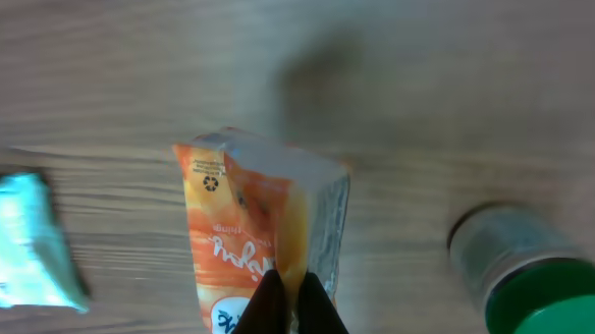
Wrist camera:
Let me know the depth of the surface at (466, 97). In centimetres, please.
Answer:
19.3 cm
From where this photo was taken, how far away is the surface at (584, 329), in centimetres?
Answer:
14.4 cm
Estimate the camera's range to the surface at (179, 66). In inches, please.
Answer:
7.8 in
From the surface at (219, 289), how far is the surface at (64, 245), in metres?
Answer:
0.220 m
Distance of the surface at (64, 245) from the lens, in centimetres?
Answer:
25.7 cm
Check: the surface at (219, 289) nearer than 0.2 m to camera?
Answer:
yes
